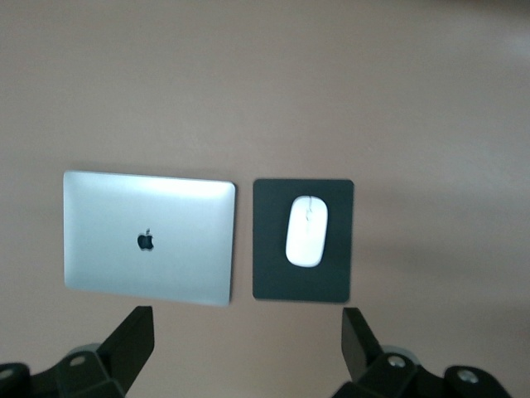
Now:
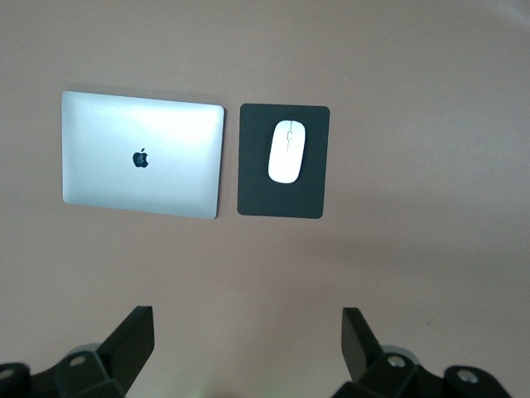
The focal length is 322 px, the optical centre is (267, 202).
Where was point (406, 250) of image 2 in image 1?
[450, 339]
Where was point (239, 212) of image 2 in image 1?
[255, 297]
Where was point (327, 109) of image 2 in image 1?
[350, 182]
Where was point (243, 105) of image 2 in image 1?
[256, 181]
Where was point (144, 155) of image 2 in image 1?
[149, 238]
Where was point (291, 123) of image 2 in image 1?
[311, 201]
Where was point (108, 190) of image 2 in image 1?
[111, 274]
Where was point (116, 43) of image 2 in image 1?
[119, 120]
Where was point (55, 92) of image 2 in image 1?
[57, 171]
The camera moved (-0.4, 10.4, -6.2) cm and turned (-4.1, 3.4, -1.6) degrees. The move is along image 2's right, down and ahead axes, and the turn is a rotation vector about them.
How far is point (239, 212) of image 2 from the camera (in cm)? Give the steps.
Same point in image 1: (255, 297)
Lens distortion: small
Without the rotation = (255, 297) rotated by (4.1, -3.4, 1.6) degrees = (234, 272)
Parallax in y = 272 - 212 = 60 px
Pixels from centre = 272 - 202 = 70 px
Depth = (focal length * move down - pixels from centre * move ahead) / parallax = (322 * 10.4 - 70 * (-6.2)) / 60 = (3348.8 - (-434)) / 60 = 3782.8 / 60 = 63.0 cm
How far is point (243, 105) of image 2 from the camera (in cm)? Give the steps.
Same point in image 1: (256, 181)
Lens distortion: small
Without the rotation = (256, 181) rotated by (4.1, -3.4, 1.6) degrees = (238, 157)
Parallax in y = 157 - 105 = 52 px
Pixels from centre = 157 - 202 = -45 px
Depth = (focal length * move down - pixels from centre * move ahead) / parallax = (322 * 10.4 - (-45) * (-6.2)) / 52 = (3348.8 - 279) / 52 = 3069.8 / 52 = 59.0 cm
